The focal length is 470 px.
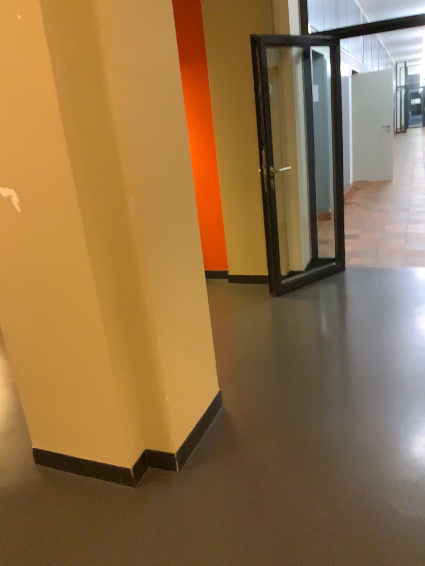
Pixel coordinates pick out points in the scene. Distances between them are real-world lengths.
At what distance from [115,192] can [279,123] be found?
256 cm

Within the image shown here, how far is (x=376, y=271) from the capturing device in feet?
14.3

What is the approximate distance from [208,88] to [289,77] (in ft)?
2.24

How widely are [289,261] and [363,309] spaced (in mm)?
972

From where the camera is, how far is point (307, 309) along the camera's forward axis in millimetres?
3664

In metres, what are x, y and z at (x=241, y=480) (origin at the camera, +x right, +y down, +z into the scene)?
(0.12, 0.85, 1.98)

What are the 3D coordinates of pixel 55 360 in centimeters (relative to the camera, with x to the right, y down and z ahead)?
(-65, 35, 198)

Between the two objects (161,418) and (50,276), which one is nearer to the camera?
(50,276)

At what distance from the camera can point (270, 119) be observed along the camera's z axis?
3.88 metres

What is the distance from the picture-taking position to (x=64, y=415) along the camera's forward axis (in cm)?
207

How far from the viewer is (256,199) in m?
4.11

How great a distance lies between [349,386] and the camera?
8.40 ft

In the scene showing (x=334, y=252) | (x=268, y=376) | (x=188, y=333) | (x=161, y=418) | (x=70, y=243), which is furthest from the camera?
(x=334, y=252)

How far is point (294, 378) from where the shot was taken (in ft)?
8.91

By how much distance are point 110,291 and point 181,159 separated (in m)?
0.68

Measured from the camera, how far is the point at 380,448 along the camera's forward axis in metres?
2.07

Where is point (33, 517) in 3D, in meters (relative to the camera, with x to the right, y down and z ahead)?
(-0.72, 0.97, 1.91)

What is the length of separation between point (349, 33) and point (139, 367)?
3.36 metres

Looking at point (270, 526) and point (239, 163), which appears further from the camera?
point (239, 163)

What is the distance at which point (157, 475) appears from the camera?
6.79 feet

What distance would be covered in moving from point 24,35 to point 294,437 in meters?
1.94

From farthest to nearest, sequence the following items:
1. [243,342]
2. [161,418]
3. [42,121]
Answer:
[243,342] > [161,418] > [42,121]

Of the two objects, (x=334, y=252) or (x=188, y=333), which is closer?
(x=188, y=333)
